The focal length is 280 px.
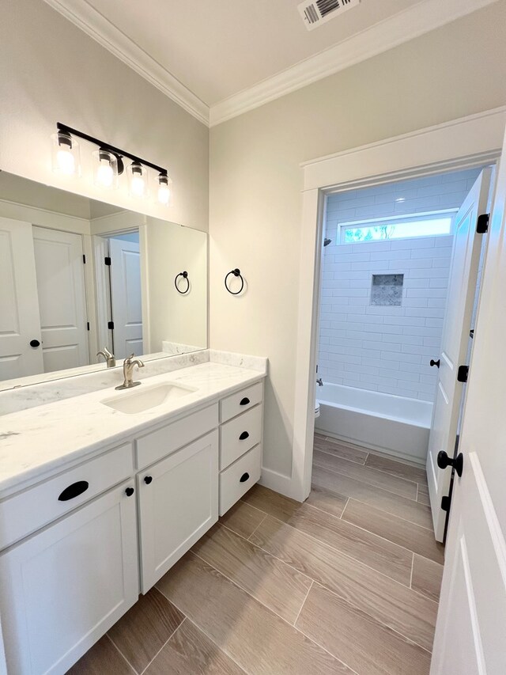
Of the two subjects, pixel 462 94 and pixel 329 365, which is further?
pixel 329 365

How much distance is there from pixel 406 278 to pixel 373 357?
914mm

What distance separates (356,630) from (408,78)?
2508 mm

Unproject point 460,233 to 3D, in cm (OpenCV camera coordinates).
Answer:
(132, -66, 180)

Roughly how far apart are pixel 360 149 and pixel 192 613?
7.79ft

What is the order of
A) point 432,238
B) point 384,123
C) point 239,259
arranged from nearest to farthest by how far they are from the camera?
point 384,123, point 239,259, point 432,238

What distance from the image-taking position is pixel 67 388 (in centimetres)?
139

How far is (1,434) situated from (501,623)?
4.55 ft

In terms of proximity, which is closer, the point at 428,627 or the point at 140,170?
the point at 428,627

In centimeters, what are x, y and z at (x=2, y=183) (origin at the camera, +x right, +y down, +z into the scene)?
(-103, -63, 116)

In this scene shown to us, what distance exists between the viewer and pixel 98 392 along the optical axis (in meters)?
1.50

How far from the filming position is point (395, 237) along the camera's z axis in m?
2.99

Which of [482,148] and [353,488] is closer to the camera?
[482,148]

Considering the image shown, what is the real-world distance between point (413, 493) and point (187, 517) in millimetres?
1619

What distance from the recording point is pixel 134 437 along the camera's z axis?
1.10m

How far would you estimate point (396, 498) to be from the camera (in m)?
1.98

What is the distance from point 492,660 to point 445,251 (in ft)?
10.1

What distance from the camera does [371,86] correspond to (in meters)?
1.45

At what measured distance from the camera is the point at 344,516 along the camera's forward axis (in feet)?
5.94

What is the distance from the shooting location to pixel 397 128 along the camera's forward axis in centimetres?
141

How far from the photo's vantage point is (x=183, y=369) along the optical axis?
6.53ft

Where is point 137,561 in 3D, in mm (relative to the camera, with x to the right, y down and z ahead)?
(-480, 927, 1170)

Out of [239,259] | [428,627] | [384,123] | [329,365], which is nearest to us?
[428,627]
